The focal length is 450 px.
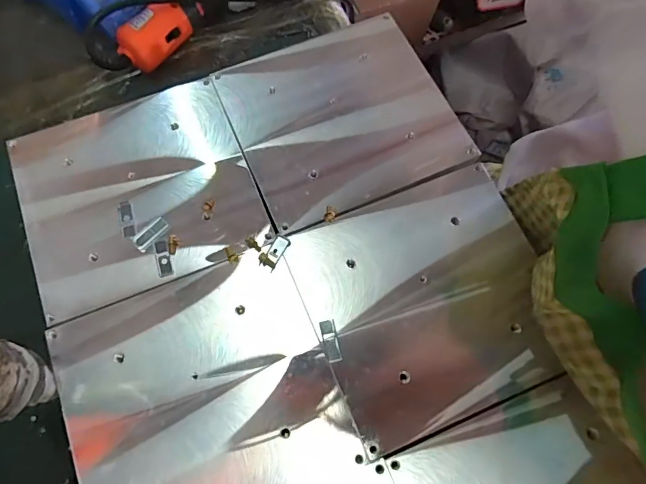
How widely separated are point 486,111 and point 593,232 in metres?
1.01

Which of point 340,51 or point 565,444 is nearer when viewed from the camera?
point 565,444

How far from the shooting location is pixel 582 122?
0.31 meters

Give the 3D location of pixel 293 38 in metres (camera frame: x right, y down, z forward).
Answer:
(-0.029, -0.198, 0.434)

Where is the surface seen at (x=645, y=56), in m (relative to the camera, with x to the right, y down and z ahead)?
(0.137, -0.079, 0.197)

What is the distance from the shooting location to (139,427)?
0.925 feet

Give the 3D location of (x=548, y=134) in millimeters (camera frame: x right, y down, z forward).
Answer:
(157, -76, 320)

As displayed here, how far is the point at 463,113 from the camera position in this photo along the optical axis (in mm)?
1127

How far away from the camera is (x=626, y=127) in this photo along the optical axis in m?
0.20

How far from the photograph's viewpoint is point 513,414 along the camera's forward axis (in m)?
0.28

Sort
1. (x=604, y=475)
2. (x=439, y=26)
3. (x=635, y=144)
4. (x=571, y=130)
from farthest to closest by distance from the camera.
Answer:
(x=439, y=26), (x=571, y=130), (x=604, y=475), (x=635, y=144)

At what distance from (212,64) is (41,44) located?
168 mm

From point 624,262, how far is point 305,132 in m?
0.22

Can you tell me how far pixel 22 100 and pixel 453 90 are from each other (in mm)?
959

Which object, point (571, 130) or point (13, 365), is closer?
point (13, 365)

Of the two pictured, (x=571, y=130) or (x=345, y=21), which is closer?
(x=571, y=130)

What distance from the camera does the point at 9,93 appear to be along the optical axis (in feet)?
1.31

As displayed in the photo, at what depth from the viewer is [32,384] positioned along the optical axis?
0.757 ft

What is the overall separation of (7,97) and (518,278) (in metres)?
0.46

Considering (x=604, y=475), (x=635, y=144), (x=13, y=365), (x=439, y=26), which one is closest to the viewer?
(x=635, y=144)

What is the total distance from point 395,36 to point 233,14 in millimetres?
177

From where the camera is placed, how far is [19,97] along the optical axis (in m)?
0.40

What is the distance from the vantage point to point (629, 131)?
0.642 ft
